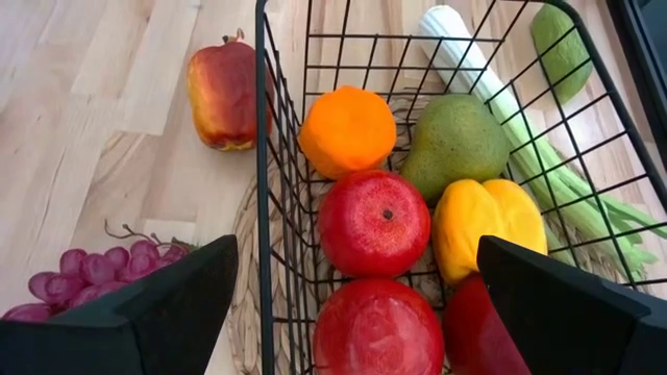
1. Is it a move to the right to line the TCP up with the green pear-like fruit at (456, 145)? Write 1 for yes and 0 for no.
1
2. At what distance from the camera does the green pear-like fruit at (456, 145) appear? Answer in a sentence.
That's 252 millimeters.
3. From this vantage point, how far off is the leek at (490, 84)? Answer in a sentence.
I'd say 307 millimeters.
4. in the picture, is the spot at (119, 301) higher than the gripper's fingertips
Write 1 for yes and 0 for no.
0.
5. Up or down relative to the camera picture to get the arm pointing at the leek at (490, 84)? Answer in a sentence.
Move the hand up.
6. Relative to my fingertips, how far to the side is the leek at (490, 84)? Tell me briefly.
135 millimeters to the right.
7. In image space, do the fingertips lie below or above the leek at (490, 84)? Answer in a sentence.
In the image, the fingertips are below the leek at (490, 84).
